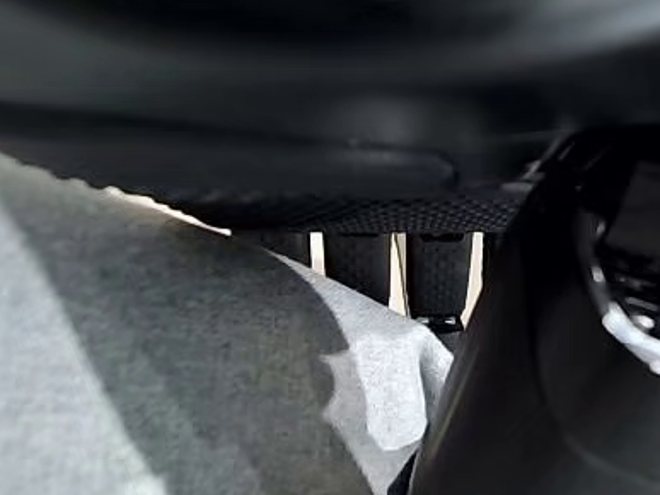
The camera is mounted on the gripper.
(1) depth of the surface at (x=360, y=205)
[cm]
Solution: I'd estimate 8.8 centimetres.
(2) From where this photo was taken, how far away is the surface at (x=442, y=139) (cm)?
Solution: The camera is 6.4 centimetres from the surface at (x=442, y=139).
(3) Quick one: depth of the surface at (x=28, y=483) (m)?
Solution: Approximately 0.077 metres.
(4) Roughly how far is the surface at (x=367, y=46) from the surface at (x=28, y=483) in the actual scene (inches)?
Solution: I get 2.9 inches.
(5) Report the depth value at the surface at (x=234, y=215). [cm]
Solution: Depth: 9.4 centimetres.
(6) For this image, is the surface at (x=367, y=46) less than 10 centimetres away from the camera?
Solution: Yes
